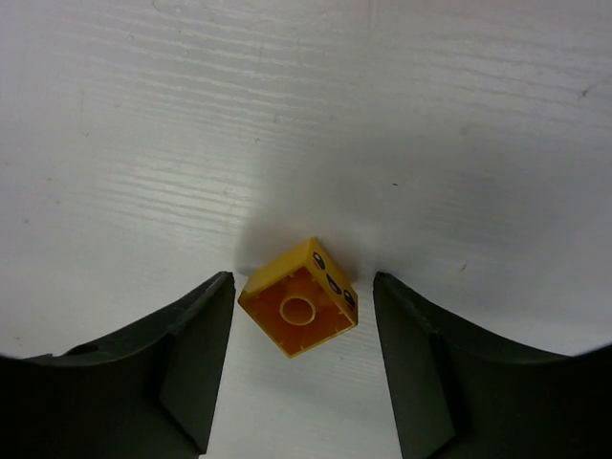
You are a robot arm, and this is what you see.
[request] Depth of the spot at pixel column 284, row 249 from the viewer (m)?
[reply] Roughly 0.149 m.
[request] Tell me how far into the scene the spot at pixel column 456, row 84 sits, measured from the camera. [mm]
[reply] Roughly 117 mm.
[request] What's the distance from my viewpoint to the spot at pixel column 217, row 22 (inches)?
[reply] Roughly 4.7 in.
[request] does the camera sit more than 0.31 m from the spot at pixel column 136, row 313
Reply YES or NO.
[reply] NO.
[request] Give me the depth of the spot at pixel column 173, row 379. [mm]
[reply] Roughly 83 mm.
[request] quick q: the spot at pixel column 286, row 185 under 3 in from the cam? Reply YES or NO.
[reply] NO.
